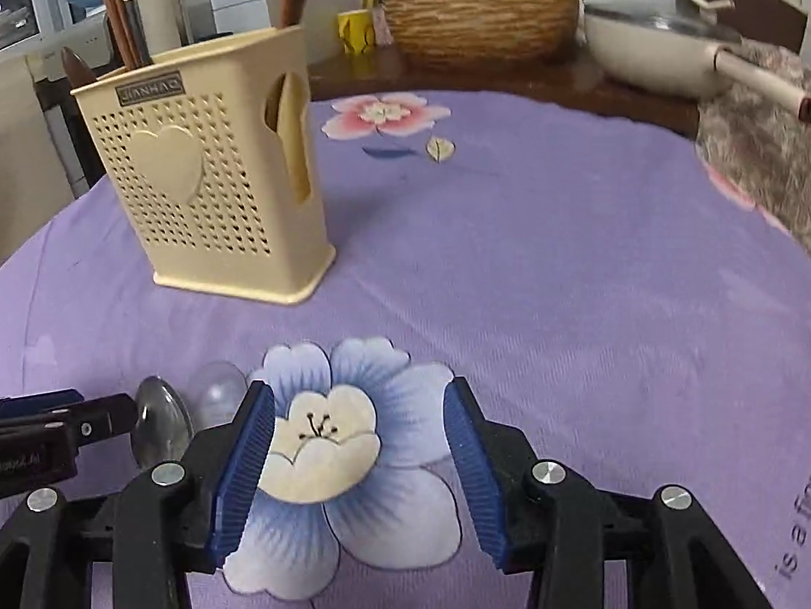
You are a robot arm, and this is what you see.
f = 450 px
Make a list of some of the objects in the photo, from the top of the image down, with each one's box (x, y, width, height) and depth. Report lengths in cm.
yellow cup: [337, 9, 39, 47]; 97.5 cm
beige plastic utensil holder: [73, 28, 262, 275]; 21.7 cm

